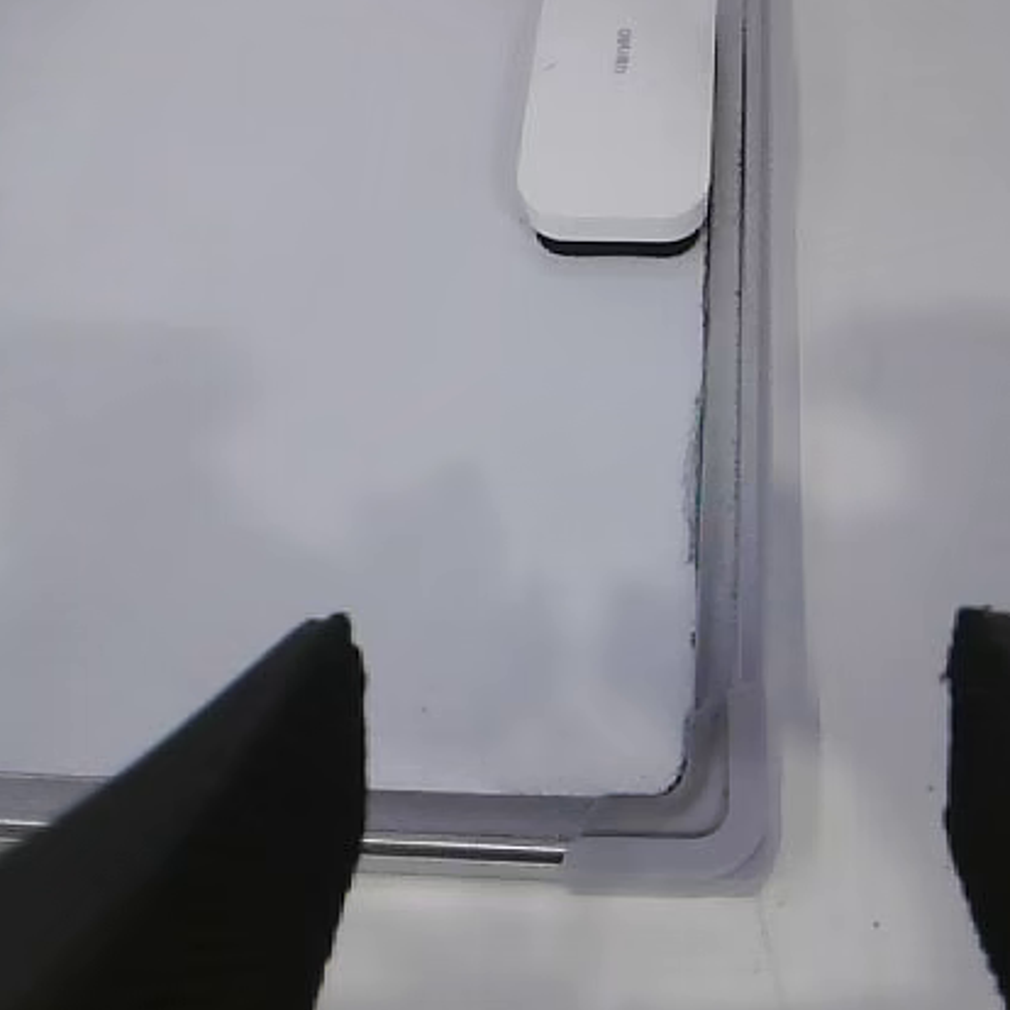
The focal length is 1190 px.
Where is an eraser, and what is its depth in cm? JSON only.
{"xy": [620, 106], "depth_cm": 41.1}
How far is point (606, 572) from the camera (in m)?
0.330
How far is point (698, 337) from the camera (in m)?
0.375
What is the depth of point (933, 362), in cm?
37.3
